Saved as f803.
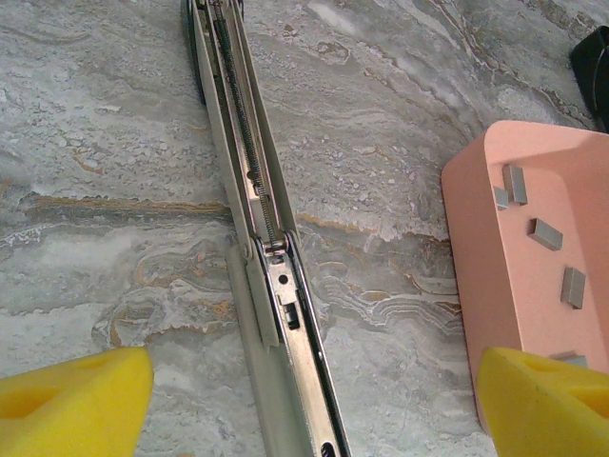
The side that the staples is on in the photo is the right.
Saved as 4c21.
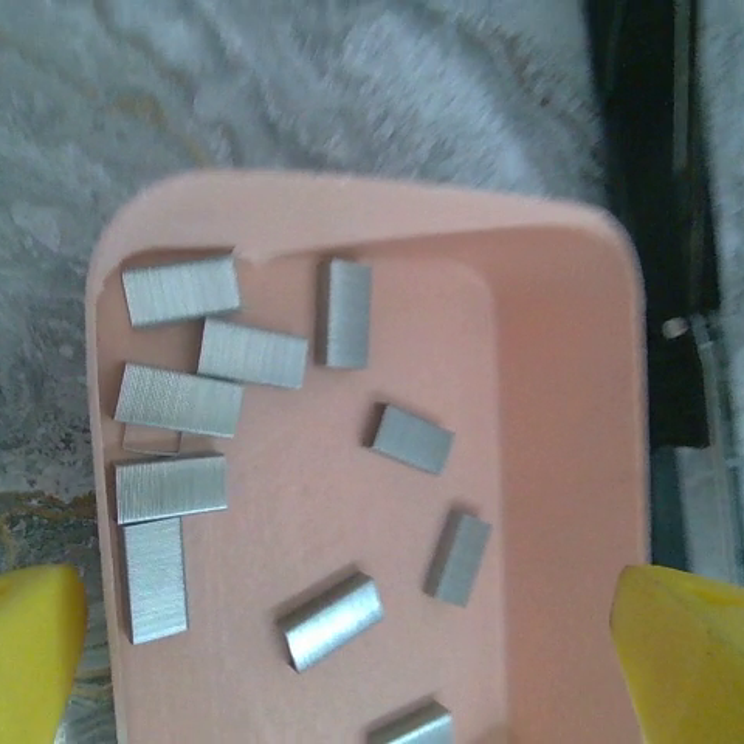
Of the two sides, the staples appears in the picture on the left.
